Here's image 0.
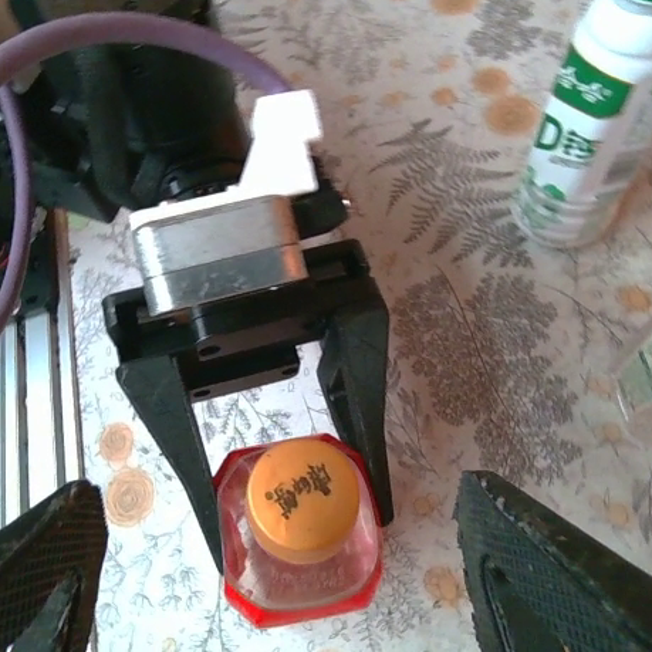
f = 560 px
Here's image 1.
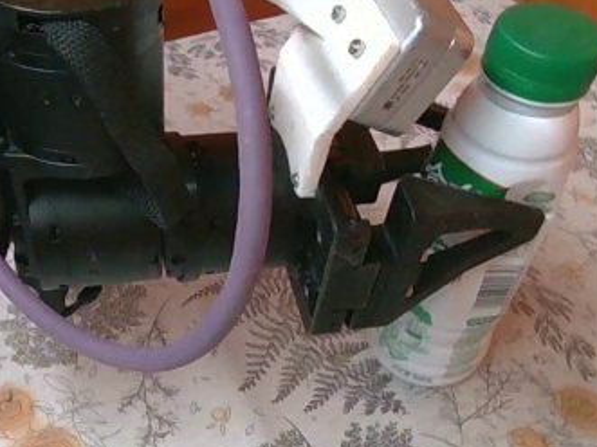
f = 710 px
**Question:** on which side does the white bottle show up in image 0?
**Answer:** right

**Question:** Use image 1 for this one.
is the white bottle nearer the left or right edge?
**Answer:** right

